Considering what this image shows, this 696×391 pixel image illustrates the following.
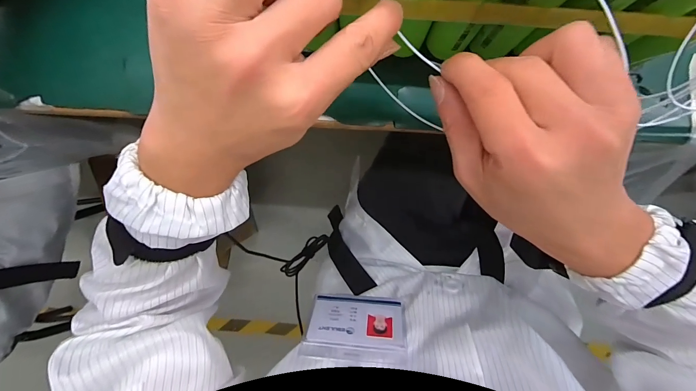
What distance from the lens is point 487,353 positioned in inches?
11.01

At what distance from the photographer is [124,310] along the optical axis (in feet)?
0.807

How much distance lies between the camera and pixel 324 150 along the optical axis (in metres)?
1.120

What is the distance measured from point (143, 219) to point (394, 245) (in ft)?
0.957

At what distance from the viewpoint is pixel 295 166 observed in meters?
1.082

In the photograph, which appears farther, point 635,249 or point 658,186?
point 658,186

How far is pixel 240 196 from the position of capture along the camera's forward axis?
0.210 metres

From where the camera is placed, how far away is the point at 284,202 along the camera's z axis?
42.32 inches

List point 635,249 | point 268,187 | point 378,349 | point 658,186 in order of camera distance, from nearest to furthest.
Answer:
point 635,249
point 378,349
point 658,186
point 268,187

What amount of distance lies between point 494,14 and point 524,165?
0.337 feet

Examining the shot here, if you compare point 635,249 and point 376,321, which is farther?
point 376,321

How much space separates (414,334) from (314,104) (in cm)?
26.8

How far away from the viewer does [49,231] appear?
0.536 m

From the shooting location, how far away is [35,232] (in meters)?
0.523

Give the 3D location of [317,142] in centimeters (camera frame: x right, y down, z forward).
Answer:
(-10.4, -18.2, 110.2)

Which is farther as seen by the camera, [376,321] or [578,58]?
[376,321]

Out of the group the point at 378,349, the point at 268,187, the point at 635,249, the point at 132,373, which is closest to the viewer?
the point at 635,249

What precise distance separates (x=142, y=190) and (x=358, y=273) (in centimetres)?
29.4

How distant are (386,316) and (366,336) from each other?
0.110 feet

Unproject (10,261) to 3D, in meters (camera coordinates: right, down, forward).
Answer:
(-0.530, 0.103, 0.507)

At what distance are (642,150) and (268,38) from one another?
0.363 meters

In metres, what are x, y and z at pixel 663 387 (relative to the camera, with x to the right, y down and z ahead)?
(0.233, 0.142, 0.238)

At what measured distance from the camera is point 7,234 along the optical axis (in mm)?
498
